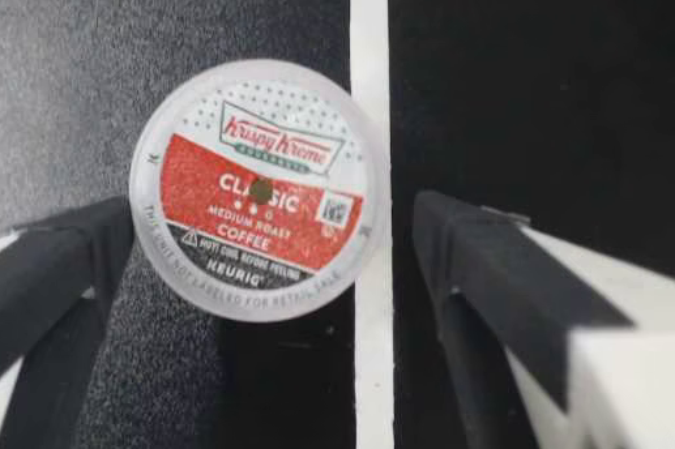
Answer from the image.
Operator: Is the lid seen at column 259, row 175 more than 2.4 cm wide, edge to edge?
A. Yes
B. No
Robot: A. Yes
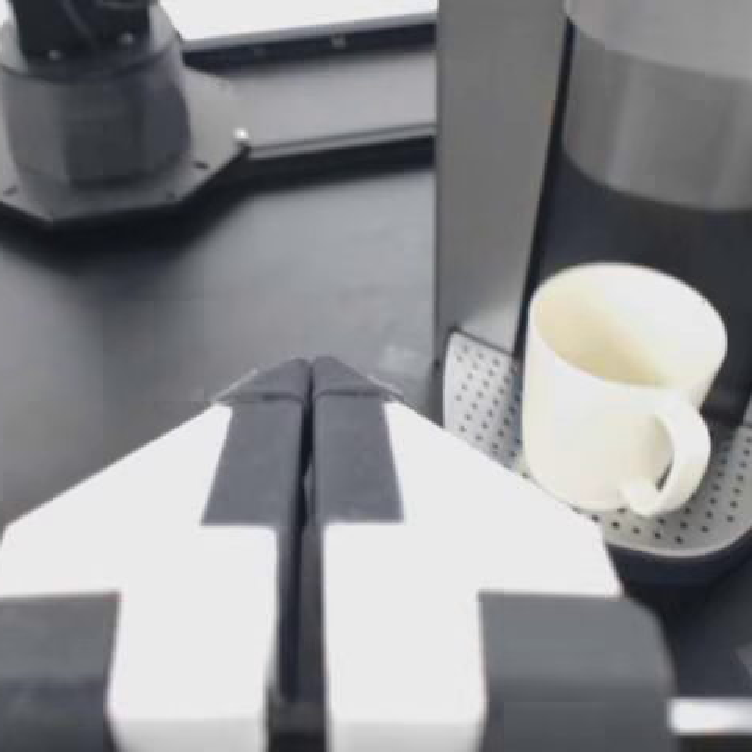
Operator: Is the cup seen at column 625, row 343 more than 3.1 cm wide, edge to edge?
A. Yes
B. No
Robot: A. Yes
